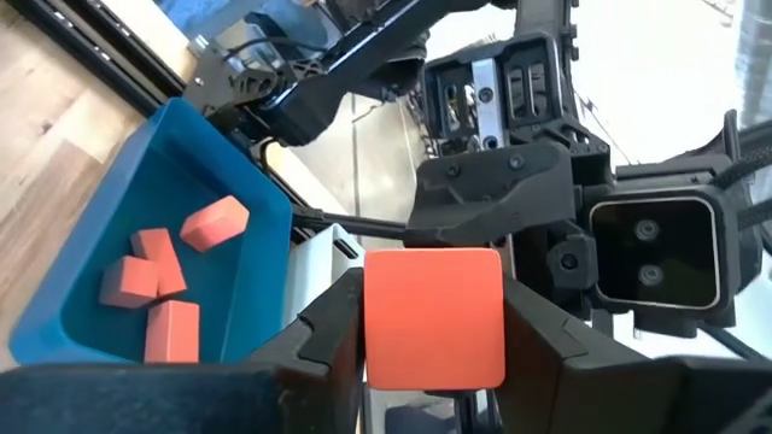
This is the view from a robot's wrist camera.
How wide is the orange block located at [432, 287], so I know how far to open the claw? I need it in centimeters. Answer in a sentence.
The real-world width of the orange block located at [432, 287] is close to 2.9cm.

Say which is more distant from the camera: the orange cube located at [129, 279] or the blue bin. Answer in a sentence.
Of the orange cube located at [129, 279] and the blue bin, the one sitting further away is the blue bin.

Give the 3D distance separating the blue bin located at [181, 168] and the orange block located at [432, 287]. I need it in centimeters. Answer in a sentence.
The blue bin located at [181, 168] and the orange block located at [432, 287] are 42.7cm apart.

